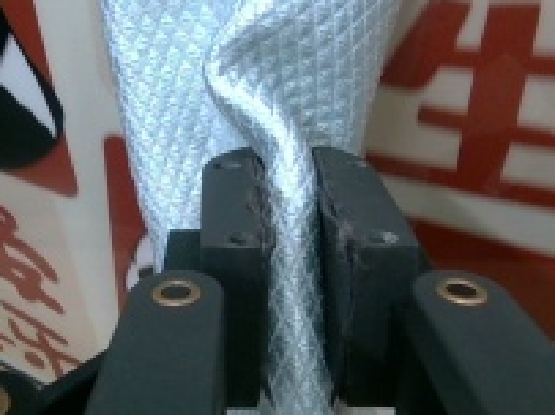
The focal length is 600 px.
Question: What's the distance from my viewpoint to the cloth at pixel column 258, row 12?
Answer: about 0.085 meters

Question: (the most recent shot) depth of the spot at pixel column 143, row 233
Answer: about 0.187 meters

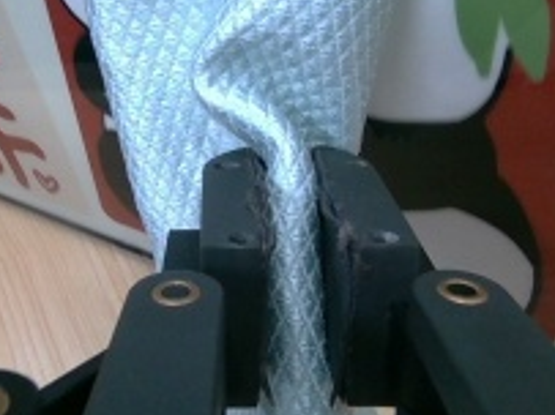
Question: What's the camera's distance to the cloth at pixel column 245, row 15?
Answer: about 0.086 meters

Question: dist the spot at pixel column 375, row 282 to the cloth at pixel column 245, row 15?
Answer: about 0.043 meters

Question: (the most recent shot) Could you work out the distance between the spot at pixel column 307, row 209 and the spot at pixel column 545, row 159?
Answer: about 0.052 meters

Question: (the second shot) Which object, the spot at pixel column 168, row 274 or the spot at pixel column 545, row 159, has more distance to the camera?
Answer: the spot at pixel column 545, row 159

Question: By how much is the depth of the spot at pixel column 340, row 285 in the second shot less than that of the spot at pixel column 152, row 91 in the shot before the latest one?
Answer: 0.026 meters

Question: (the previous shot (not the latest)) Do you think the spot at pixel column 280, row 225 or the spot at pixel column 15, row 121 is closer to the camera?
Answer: the spot at pixel column 280, row 225

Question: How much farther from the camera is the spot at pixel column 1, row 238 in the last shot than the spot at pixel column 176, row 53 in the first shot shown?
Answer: 0.141 meters

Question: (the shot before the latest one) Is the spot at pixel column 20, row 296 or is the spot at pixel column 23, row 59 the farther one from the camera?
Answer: the spot at pixel column 20, row 296

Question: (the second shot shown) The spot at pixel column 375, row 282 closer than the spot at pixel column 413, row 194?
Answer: yes

